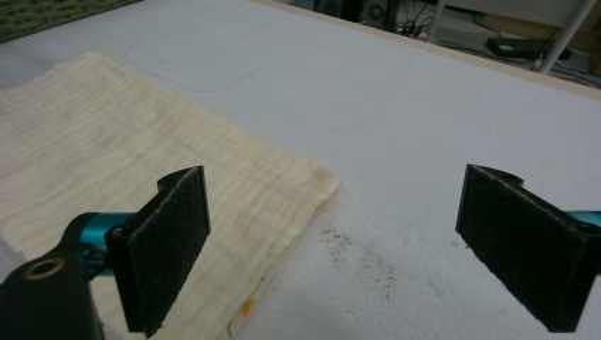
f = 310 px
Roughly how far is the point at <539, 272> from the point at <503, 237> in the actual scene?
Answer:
1.2 cm
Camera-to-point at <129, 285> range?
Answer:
6.3 cm
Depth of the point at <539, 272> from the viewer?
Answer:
6.7 cm
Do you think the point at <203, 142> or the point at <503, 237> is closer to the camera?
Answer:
the point at <503, 237>
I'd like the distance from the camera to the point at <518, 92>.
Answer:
30.5 cm
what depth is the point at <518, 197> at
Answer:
7.3 cm
